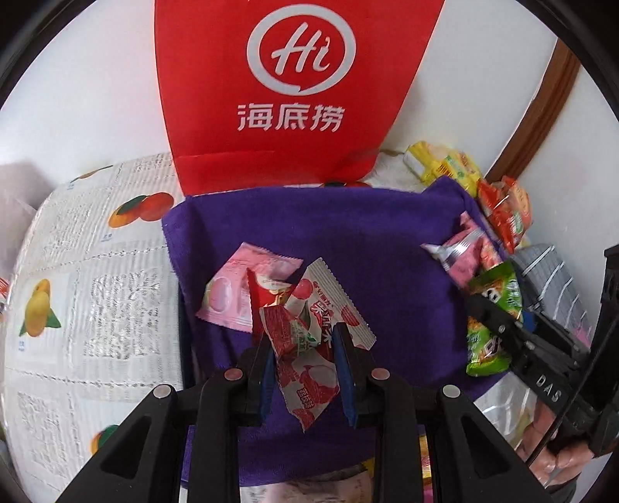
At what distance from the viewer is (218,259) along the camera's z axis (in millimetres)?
181

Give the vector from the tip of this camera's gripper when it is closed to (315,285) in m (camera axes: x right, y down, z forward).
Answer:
(0.006, -0.025, 0.005)

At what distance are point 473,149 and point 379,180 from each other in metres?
0.33

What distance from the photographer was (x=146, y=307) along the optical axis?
155mm

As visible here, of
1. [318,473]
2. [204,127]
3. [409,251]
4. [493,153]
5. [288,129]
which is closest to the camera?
[318,473]

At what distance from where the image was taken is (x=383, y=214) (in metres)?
0.23

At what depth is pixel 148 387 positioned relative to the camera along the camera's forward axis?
124mm

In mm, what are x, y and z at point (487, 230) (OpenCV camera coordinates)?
(229, -48, 231)

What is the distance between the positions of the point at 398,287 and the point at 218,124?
21.3 centimetres

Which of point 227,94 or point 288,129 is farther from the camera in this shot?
point 288,129

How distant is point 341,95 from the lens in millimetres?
165

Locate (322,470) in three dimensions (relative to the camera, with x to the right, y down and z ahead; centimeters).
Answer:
(0.9, 10.8, 9.2)

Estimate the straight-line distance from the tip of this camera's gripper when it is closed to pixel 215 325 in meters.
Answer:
0.06

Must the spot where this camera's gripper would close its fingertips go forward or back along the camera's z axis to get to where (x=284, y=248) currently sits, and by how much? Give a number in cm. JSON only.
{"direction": "forward", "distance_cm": 7.0}

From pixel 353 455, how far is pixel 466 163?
1.432 ft

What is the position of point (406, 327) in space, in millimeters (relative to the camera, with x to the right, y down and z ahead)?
(84, 49, 180)

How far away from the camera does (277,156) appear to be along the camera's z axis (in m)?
0.21

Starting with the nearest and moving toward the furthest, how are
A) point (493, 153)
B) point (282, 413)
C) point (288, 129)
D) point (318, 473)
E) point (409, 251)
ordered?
point (318, 473)
point (282, 413)
point (288, 129)
point (409, 251)
point (493, 153)

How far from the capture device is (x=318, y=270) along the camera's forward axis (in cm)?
14.3

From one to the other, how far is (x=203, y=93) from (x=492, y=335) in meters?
0.29

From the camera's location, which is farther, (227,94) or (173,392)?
(227,94)

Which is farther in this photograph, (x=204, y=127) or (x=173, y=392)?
(x=204, y=127)

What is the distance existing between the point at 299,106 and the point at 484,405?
322mm

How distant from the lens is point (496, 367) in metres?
0.12

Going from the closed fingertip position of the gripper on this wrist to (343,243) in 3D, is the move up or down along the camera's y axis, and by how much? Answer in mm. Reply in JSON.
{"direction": "up", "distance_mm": 57}

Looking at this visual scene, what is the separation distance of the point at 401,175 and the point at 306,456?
14.15 inches

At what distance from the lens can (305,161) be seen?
8.92 inches
